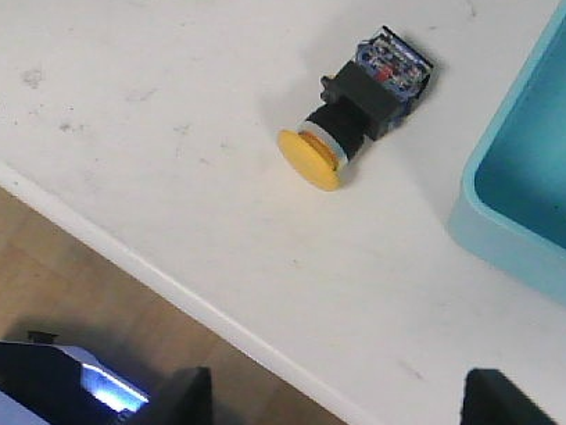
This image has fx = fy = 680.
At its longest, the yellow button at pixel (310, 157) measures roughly 3.5 centimetres.
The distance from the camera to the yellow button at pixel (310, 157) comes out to 31.1 centimetres.
